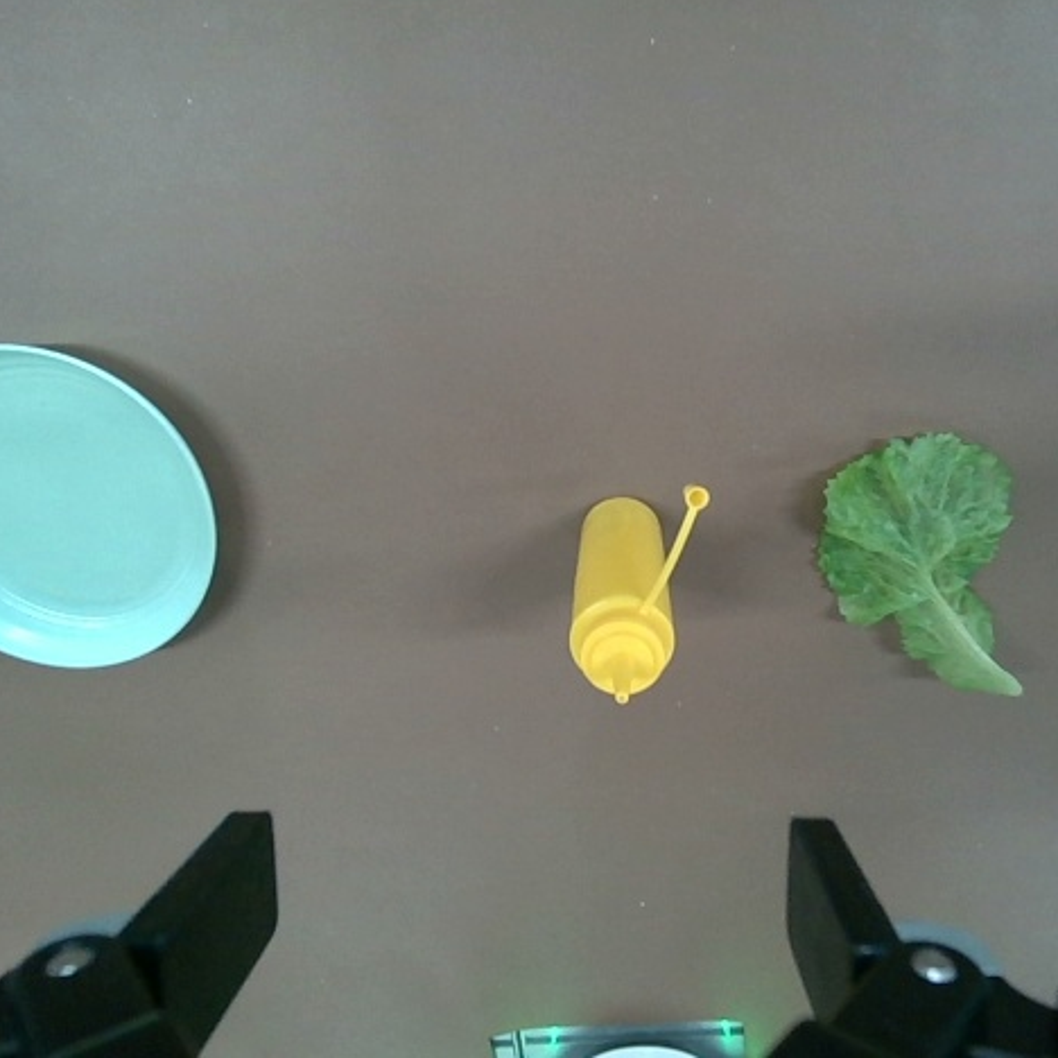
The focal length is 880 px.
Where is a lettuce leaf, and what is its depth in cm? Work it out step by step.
Pixel: (914, 550)
Opposite edges: (822, 570), (986, 563)
Size in pixels = sqrt((986 - 822)**2 + (570 - 563)**2) = 164 px
Real size ~ 9.7 cm
Depth = focal length * real size / size in pixels = 880 * 9.7 / 164 = 52.0 cm
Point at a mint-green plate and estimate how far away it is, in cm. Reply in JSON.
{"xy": [39, 505], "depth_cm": 51.8}
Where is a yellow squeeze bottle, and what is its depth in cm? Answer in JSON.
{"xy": [627, 595], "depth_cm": 39.2}
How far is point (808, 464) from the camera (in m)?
0.51
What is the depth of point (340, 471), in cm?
51.3
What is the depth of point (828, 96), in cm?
43.9
